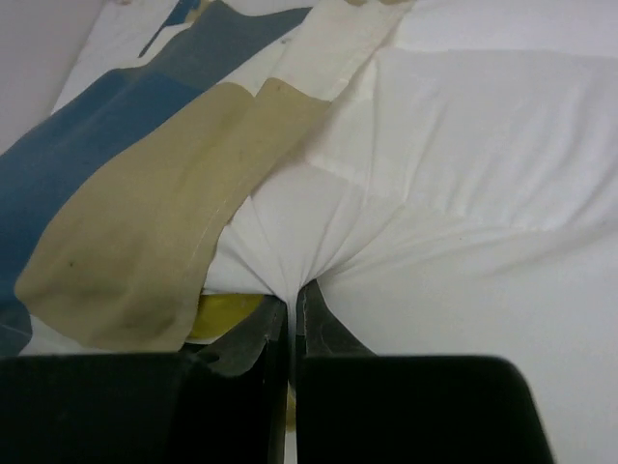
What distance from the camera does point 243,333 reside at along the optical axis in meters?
0.09

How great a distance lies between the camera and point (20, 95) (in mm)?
565

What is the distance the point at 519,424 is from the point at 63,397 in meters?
0.04

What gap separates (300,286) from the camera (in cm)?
12.8

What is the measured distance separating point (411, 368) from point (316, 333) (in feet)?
0.18

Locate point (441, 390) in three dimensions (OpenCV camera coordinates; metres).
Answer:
(0.011, 0.012, 0.029)

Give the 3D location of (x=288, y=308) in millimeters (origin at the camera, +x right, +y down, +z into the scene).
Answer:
(-5, 20, 106)

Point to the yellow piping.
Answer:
(227, 313)

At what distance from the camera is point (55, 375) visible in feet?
0.10

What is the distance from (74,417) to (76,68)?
75.1 centimetres

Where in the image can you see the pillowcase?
(144, 212)

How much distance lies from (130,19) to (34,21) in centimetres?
13.4

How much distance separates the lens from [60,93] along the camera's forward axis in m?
0.61

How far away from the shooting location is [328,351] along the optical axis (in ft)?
0.25

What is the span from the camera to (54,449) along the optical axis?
2.8cm

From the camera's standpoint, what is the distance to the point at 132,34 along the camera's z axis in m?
0.58
